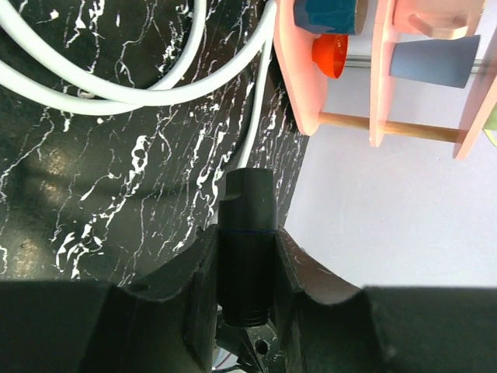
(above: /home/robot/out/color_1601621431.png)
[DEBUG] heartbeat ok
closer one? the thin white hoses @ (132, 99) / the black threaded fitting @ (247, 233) black threaded fitting
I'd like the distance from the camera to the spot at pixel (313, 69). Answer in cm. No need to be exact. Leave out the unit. 69
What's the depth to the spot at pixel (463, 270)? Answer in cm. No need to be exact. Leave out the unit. 72
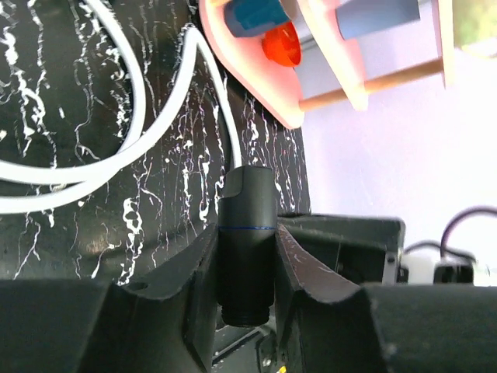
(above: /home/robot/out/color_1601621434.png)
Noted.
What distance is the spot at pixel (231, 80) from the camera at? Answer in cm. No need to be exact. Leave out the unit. 59
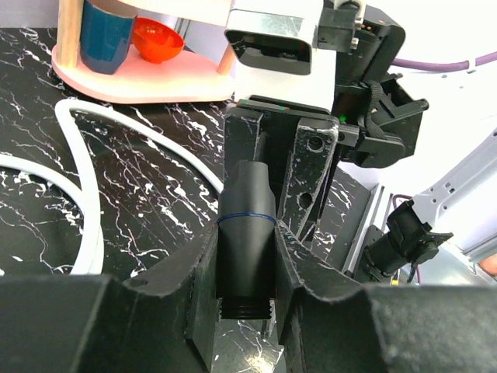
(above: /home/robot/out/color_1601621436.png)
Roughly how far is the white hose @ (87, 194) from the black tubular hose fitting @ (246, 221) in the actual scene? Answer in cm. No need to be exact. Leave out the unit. 22
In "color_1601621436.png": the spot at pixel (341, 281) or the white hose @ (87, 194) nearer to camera spot at pixel (341, 281)
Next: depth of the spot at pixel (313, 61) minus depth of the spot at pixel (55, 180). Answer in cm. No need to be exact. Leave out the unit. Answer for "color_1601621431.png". 40
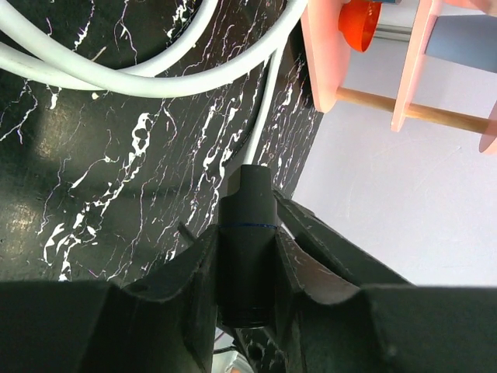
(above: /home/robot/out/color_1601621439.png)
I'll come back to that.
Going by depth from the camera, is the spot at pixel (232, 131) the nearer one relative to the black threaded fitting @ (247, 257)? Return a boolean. false
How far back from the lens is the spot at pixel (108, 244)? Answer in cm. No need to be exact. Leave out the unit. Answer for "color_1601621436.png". 37
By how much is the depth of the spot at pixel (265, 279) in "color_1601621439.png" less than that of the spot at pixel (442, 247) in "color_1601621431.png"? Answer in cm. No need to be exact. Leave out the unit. 62
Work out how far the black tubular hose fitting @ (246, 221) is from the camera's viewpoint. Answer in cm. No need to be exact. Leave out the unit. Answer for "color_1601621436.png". 12
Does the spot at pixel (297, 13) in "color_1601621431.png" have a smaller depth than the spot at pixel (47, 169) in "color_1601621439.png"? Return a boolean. false
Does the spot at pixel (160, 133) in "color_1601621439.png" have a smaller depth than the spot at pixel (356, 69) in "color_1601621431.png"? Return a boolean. true
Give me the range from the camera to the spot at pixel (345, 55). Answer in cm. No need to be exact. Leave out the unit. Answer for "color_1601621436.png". 20
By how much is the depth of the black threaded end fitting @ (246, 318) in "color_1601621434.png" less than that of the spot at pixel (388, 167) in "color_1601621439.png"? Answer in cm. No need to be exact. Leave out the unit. 67
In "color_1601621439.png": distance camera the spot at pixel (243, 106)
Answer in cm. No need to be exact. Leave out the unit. 45
